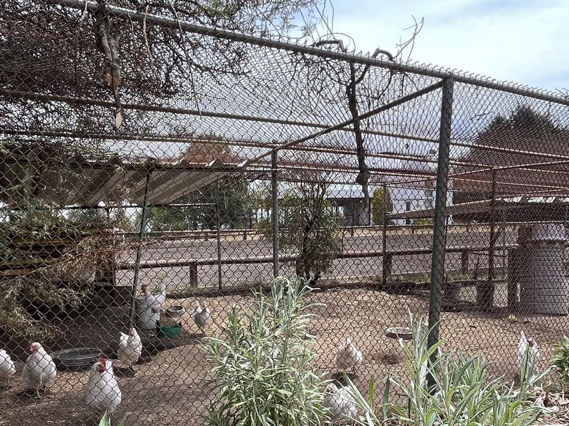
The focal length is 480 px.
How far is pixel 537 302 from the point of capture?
24.4 ft

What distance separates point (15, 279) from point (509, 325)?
18.8 feet

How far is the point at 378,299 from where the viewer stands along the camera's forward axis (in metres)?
8.09

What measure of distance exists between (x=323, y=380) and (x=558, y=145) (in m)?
3.83

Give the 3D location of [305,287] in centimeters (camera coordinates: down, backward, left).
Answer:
(47, -289, -12)

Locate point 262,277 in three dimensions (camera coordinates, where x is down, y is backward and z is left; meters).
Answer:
(1.07, -7.62, 0.38)

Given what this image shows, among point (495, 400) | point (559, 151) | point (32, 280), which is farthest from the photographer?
point (559, 151)

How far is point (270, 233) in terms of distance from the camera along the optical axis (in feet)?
25.0

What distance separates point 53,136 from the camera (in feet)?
10.3

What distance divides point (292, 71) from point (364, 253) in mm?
5865

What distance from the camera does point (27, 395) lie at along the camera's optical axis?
3584mm

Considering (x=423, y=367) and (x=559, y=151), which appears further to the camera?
(x=559, y=151)

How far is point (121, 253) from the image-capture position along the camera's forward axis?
4.29m

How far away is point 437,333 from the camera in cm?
296

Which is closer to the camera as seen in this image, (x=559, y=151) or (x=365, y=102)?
(x=365, y=102)

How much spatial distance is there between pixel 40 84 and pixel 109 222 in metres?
1.10

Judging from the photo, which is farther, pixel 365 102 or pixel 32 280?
pixel 365 102

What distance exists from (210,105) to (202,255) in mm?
4276

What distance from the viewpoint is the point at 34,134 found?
10.1 feet

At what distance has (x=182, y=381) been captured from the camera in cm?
406

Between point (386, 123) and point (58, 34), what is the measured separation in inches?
95.2

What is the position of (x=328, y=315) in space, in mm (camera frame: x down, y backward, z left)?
(1495, -6737, -603)

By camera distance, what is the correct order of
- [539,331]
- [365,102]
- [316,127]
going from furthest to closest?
[539,331]
[316,127]
[365,102]
